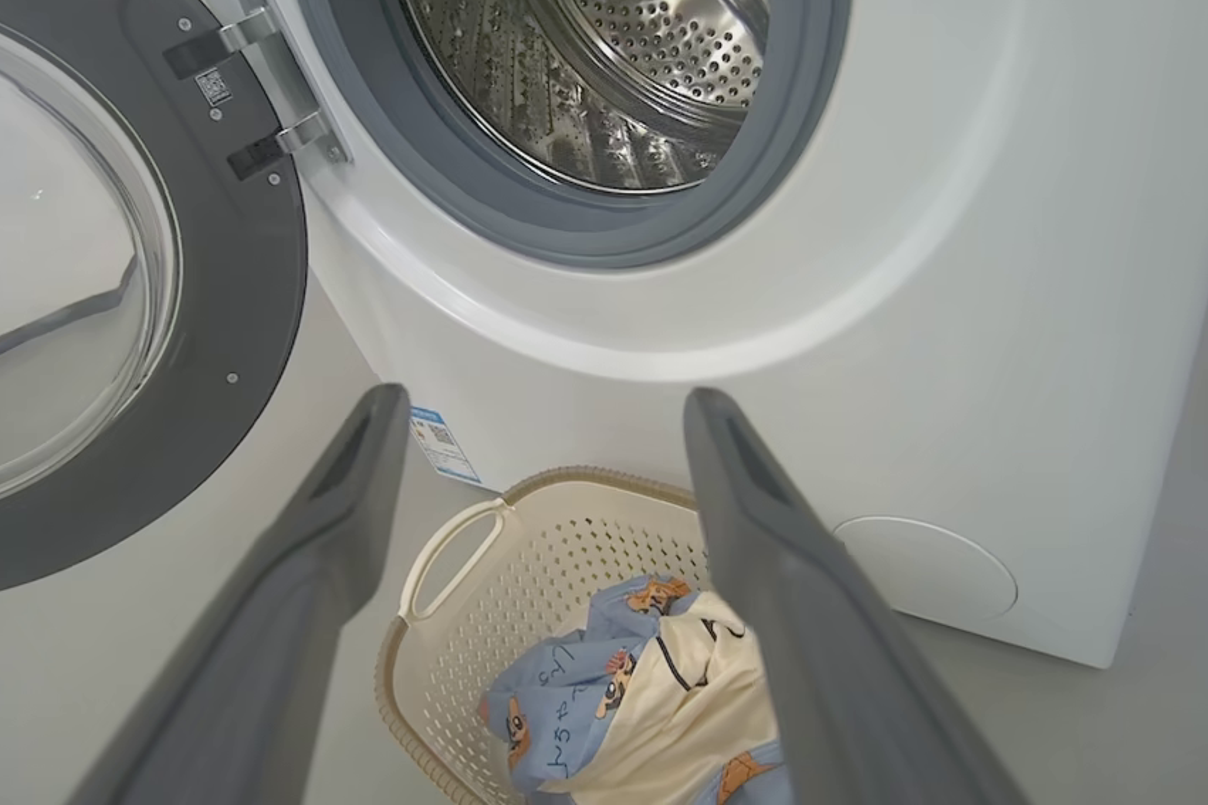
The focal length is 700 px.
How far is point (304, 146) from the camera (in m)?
0.525
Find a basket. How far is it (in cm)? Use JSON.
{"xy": [592, 526], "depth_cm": 57.0}
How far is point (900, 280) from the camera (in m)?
0.331
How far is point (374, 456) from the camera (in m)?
0.091
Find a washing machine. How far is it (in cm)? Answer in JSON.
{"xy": [706, 85], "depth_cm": 69.7}
